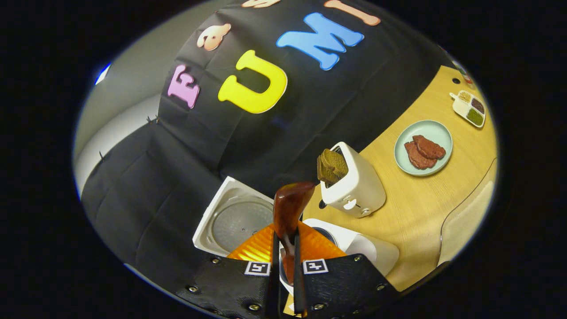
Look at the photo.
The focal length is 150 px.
- depth to pixel x=297, y=114: 63 centimeters
- farthest of pixel x=253, y=97 and the wooden spoon: pixel x=253, y=97
- pixel x=213, y=103 distance to camera: 65 centimeters
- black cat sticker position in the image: no black cat sticker visible
